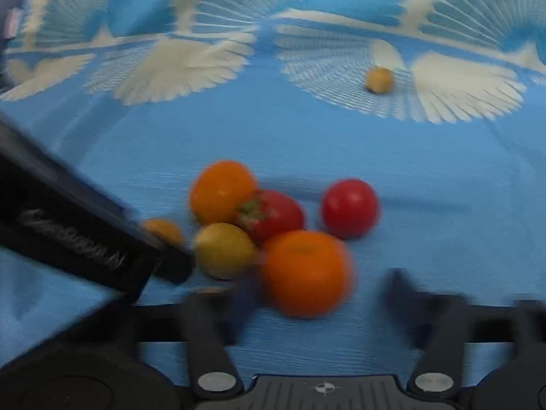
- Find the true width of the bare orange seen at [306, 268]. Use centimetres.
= 3.5
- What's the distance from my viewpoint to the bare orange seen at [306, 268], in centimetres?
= 13.4
